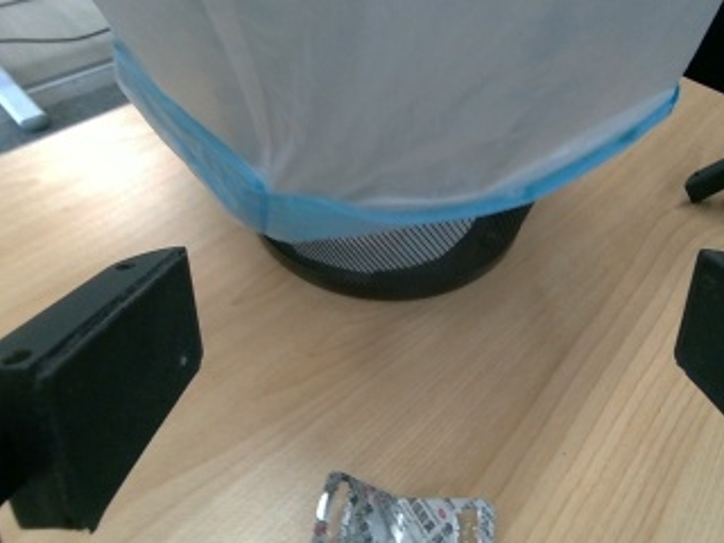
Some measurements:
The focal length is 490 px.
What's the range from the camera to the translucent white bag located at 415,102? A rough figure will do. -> roughly 14 centimeters
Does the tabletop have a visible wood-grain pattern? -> Yes, it does.
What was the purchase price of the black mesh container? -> The price of the container cannot be determined from the photo.
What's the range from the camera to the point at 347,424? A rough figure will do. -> roughly 24 centimeters
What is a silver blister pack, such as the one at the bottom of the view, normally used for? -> It is normally used to hold and protect individual doses of medication, such as tablets.
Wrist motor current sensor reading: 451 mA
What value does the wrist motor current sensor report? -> 451 mA
